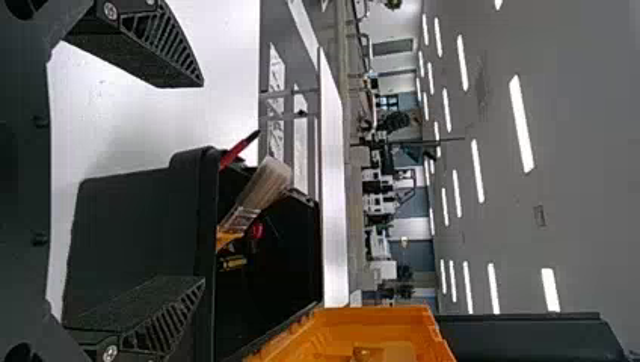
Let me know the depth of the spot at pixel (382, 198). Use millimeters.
9645
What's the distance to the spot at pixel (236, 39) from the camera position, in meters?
0.652
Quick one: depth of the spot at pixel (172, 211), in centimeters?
25.8
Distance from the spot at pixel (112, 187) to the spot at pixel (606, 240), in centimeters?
352.5
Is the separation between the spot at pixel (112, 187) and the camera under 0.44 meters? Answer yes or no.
yes
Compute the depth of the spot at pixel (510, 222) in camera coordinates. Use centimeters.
470.6
